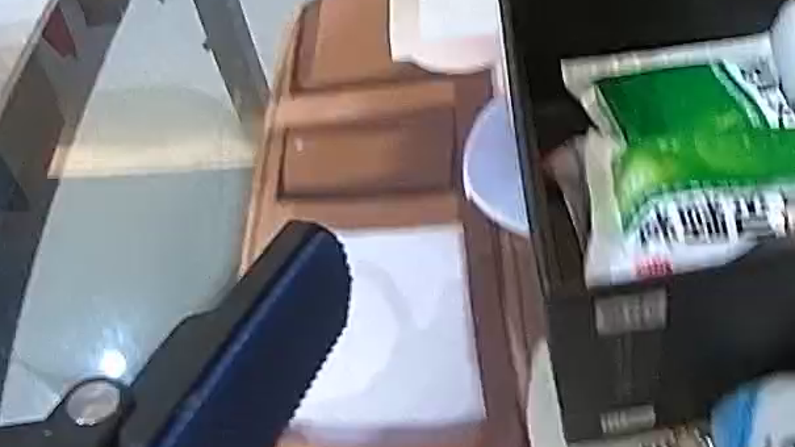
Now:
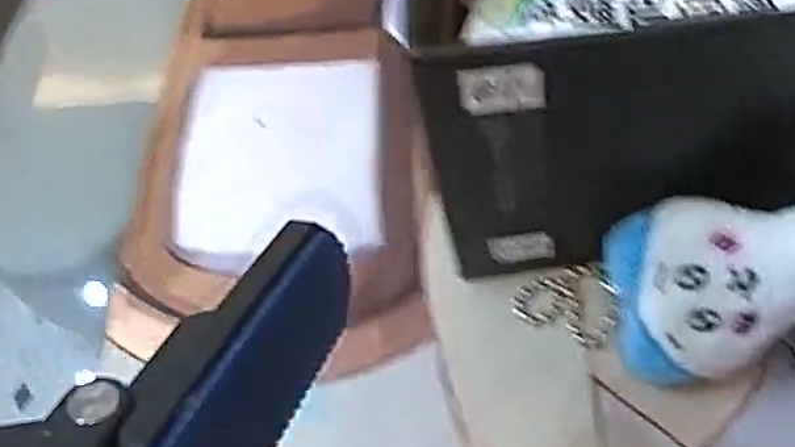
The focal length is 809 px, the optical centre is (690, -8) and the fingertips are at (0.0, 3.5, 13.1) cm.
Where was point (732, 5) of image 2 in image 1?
out of view
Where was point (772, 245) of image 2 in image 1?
out of view
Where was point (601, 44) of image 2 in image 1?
[720, 267]
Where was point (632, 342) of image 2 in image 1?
out of view
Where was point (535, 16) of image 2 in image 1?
[650, 232]
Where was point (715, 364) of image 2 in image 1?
out of view
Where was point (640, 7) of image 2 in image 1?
[748, 218]
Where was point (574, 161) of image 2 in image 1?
[683, 348]
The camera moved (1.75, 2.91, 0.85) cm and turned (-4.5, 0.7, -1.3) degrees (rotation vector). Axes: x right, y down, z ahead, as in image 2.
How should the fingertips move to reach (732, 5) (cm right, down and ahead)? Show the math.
In image 1: out of view, so can't triangulate
Depth by eye ~ 15.3 cm
Right of the camera = (x - centre x) * depth / focal length = (732 - 690) * 15.3 / 809 = 0.8 cm
Down from the camera = (y - centre y) * depth / focal length = (5 - (-8)) * 15.3 / 809 = 0.2 cm
Offset = (right, down, depth) - fingertips = (0.8, 0.2, 15.3) - (0.0, 3.5, 13.1) = (0.8, -3.3, 2.2) cm
Between the fingers? no
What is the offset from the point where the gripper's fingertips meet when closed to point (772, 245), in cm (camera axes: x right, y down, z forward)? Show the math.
In image 1: out of view, so can't triangulate
Depth by eye ~ 14.3 cm
Right of the camera = (x - centre x) * depth / focal length = (772 - 690) * 14.3 / 809 = 1.4 cm
Down from the camera = (y - centre y) * depth / focal length = (245 - (-8)) * 14.3 / 809 = 4.5 cm
Offset = (right, down, depth) - fingertips = (1.4, 4.5, 14.3) - (0.0, 3.5, 13.1) = (1.4, 1.0, 1.2) cm
Between the fingers? maybe
